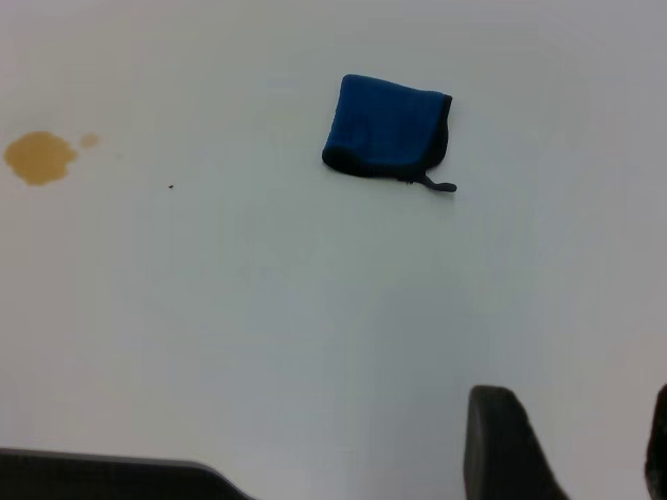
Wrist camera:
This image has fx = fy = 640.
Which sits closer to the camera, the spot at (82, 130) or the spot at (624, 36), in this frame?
the spot at (82, 130)

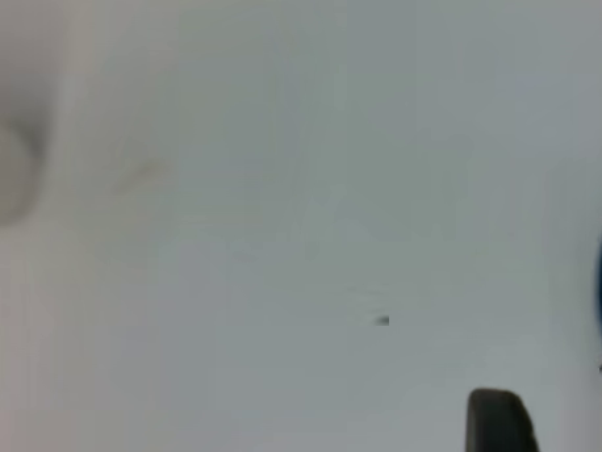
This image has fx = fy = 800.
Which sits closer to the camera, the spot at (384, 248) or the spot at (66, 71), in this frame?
the spot at (384, 248)

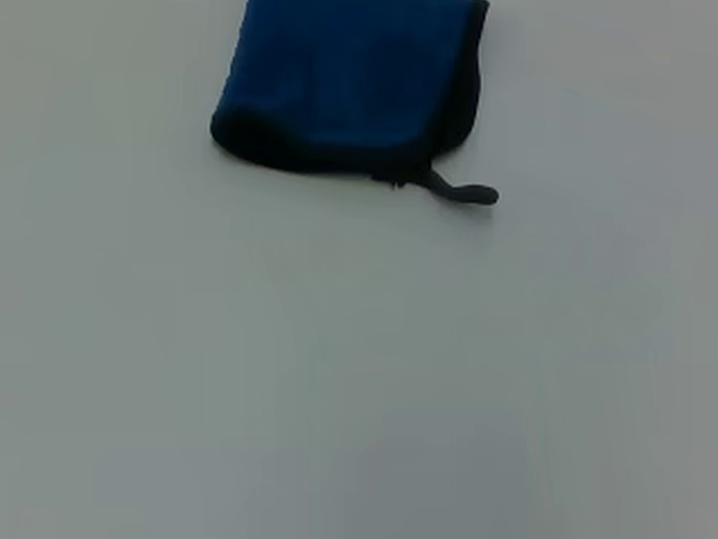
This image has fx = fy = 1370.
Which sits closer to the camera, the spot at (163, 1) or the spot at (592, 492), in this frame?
the spot at (592, 492)

